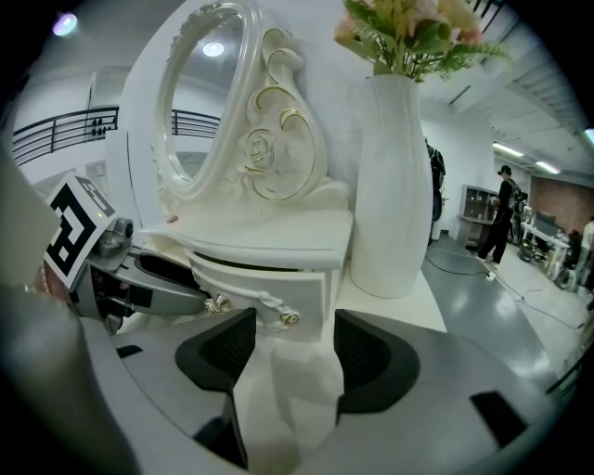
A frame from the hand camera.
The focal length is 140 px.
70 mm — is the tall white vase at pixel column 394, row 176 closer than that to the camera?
Nope

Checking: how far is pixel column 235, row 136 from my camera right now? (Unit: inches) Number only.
7.7

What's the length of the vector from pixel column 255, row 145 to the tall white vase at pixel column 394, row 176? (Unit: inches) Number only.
7.2

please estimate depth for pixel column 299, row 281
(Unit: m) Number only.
0.081

